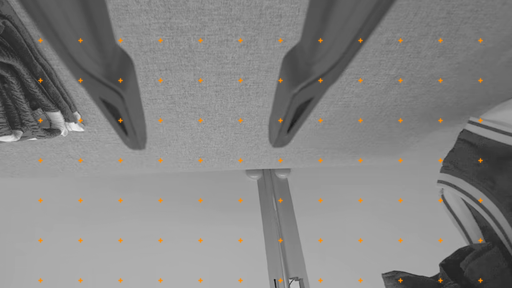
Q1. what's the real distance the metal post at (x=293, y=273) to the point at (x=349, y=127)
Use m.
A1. 0.395

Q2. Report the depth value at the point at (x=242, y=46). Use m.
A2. 0.243

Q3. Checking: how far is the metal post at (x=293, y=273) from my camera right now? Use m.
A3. 0.629

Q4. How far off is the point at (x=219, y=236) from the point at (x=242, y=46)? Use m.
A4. 0.490

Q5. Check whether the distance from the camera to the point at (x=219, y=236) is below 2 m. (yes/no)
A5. yes

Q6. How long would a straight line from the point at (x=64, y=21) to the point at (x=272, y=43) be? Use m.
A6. 0.196

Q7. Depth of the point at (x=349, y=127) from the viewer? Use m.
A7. 0.357

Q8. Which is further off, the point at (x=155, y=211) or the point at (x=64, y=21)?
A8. point at (x=155, y=211)

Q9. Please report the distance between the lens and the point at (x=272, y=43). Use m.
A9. 0.244

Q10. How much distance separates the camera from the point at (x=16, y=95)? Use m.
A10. 0.221

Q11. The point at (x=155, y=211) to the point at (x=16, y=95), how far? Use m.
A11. 0.470

